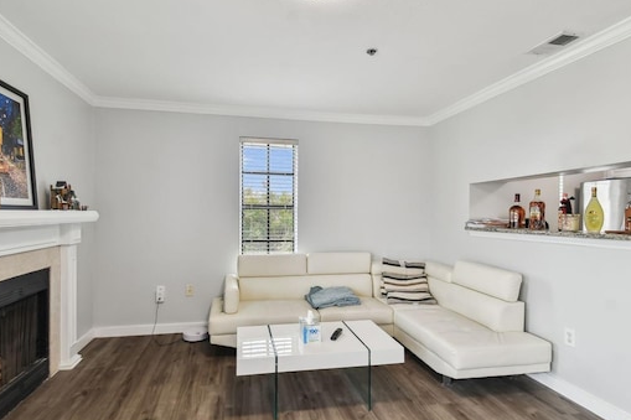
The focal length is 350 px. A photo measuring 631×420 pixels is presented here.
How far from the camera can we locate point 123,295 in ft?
11.5

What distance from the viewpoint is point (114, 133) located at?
11.6ft

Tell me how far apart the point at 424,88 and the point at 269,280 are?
245cm

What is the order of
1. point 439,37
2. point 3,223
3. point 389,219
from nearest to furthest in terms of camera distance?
1. point 3,223
2. point 439,37
3. point 389,219

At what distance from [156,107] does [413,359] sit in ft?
11.7

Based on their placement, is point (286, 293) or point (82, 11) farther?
point (286, 293)

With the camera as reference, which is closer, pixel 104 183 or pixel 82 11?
pixel 82 11

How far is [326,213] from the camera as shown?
4.07m

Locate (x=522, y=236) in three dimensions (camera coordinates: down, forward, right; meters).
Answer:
(0.22, 2.95, 1.71)

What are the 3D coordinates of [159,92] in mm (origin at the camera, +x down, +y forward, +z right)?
(-1134, 3292, -1514)

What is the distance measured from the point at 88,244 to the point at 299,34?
9.31 feet

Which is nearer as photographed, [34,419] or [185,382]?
[34,419]

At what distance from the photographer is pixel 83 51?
2474 mm

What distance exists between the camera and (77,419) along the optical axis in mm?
2068

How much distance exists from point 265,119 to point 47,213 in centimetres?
234

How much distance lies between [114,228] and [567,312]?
4.06 meters

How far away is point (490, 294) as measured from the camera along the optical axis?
302cm

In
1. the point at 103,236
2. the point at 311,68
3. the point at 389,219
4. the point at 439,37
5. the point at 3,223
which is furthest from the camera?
the point at 389,219

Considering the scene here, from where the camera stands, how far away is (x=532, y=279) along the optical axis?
113 inches

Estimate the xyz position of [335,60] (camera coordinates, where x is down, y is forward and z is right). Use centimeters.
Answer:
(-113, 264, 14)

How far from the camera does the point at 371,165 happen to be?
422 centimetres

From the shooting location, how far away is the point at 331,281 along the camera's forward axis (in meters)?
3.81

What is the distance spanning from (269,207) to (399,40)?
2229 mm
